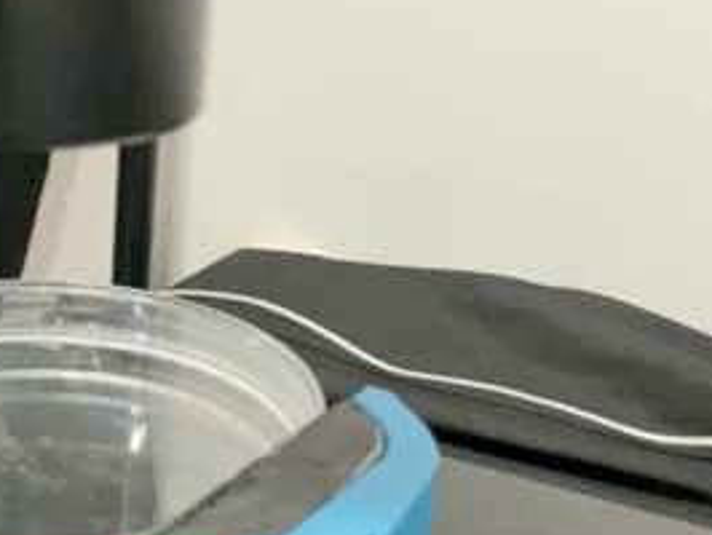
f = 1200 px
Prompt: Camera distance of the surface at (689, 46)?
Response: 75 cm

Prompt: Tell me the distance between the surface at (392, 49) and the surface at (220, 223).
Response: 20 cm

Prompt: Where along the depth axis is the surface at (539, 135), counting from the camera?
Response: 80 cm

Prompt: what is distance of the surface at (496, 231) to the camera
Response: 84 cm

Prompt: need distance the surface at (673, 223) to the surface at (437, 196)
Response: 16 cm

Prompt: Looking at this photo, what's the depth of the surface at (673, 223)?
Response: 79 cm

Prompt: Roughly how far is the surface at (689, 46) from the surface at (496, 231) in the actual scene?
Response: 18 cm

